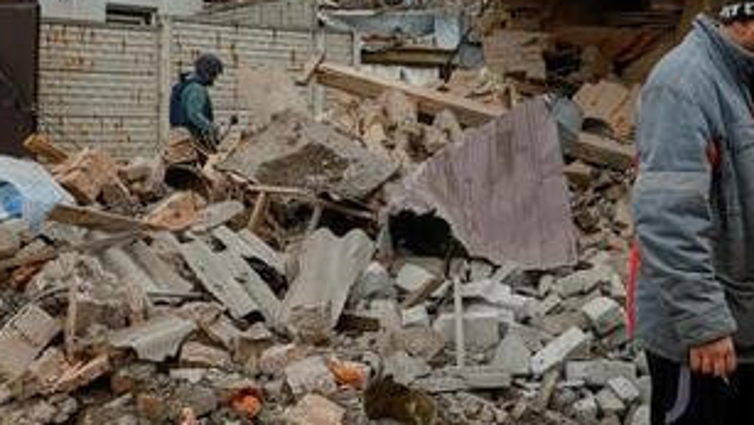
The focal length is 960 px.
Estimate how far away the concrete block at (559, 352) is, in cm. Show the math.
Edges: (530, 374), (588, 332)
True size ~ 36.1 cm
Apparent size = sqrt((588 - 530)**2 + (374 - 332)**2) = 72 px
Distance = focal length * true size / apparent size = 960 * 36.1 / 72 = 481.3 cm
